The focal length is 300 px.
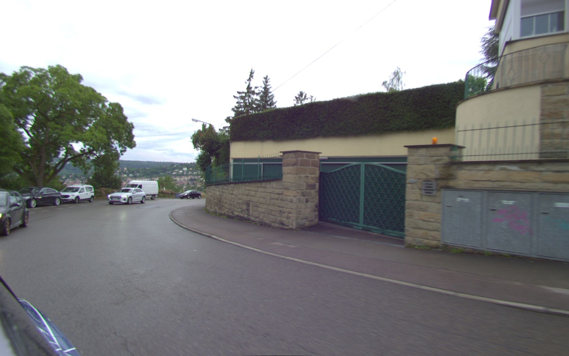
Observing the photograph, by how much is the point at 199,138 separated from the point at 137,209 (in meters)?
14.5

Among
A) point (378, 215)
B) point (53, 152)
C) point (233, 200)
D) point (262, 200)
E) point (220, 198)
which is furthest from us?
point (53, 152)

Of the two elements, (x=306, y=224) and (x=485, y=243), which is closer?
(x=485, y=243)

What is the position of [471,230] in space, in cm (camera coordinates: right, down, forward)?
(410, 112, 632)

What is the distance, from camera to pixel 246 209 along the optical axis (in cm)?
1308

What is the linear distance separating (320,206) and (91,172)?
41425 millimetres

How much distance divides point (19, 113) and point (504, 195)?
4087 centimetres

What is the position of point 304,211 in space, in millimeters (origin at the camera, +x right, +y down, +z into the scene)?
(872, 1176, 10375)

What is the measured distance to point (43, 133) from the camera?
112 feet

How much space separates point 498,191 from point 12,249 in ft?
38.9

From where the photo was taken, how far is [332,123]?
14160 millimetres

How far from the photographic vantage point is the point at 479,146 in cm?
904

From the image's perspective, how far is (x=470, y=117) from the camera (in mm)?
9426

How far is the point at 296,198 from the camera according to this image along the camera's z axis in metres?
10.2

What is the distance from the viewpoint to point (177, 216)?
22.4m

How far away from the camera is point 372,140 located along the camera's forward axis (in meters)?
13.2

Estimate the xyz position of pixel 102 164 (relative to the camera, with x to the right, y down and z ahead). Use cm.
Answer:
(-2206, -149, 3674)

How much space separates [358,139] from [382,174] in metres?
5.04

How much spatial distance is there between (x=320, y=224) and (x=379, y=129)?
497 cm

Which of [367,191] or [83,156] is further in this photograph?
[83,156]

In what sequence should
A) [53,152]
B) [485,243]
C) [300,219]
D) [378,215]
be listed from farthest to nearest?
[53,152] > [300,219] > [378,215] > [485,243]

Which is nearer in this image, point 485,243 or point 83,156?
point 485,243

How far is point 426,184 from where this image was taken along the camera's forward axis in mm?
6875
